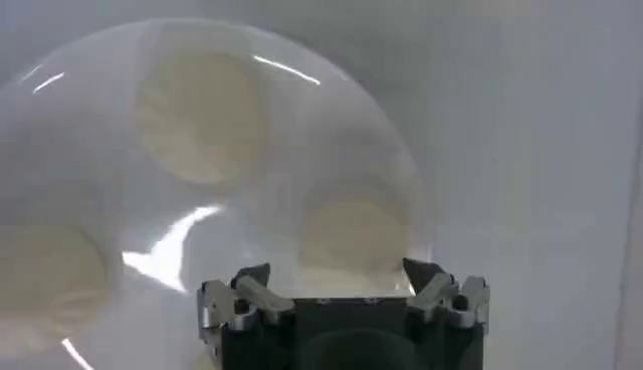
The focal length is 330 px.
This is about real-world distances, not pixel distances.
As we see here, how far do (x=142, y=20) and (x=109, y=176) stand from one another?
0.351 feet

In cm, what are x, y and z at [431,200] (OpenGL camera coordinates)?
(8.8, -0.9, -26.8)

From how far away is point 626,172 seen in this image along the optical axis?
303mm

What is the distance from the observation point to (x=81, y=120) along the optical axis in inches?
7.95

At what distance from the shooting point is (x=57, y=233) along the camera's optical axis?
21.5 centimetres

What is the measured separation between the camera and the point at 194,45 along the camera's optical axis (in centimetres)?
20.3

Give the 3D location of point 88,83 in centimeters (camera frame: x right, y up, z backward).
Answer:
(-14.3, 6.4, -19.6)

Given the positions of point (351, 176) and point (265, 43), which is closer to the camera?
point (265, 43)

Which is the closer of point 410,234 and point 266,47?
point 266,47

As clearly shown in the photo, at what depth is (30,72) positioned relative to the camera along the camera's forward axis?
186 mm

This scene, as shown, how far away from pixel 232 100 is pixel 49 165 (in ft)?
0.398

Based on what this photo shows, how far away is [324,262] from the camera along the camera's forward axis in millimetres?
251

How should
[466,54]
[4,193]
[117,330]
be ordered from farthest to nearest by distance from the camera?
[466,54], [117,330], [4,193]

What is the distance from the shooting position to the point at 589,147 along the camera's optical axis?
0.293m

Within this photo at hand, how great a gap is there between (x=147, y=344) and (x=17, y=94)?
0.180 metres

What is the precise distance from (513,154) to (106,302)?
1.106ft

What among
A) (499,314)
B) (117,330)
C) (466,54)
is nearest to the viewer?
(117,330)

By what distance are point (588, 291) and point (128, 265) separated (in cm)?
40.1

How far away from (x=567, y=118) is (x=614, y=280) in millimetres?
167

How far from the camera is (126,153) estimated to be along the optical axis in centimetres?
21.6

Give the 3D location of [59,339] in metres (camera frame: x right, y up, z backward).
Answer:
(-0.181, -0.102, -0.222)

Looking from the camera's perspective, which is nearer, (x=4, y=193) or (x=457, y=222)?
(x=4, y=193)

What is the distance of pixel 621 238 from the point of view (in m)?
0.310
